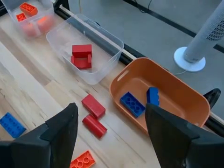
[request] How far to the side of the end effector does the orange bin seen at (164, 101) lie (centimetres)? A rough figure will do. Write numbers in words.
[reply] right seventeen centimetres
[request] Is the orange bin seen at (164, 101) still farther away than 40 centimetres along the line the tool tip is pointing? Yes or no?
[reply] no
